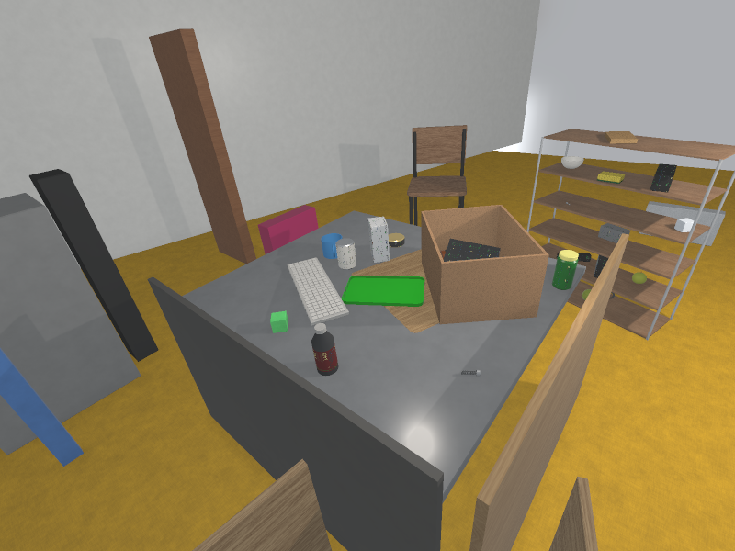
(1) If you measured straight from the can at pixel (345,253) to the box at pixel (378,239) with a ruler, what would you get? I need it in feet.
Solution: About 0.5 feet.
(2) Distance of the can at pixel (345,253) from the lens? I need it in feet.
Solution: About 4.7 feet.
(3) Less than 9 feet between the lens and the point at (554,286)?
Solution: Yes.
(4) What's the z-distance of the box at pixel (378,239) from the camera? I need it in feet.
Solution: About 4.8 feet.
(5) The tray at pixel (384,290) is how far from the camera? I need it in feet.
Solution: About 4.3 feet.
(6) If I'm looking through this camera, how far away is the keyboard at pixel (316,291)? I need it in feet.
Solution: About 4.4 feet.
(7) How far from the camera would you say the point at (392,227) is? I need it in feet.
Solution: About 5.9 feet.
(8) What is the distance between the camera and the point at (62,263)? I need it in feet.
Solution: About 5.1 feet.
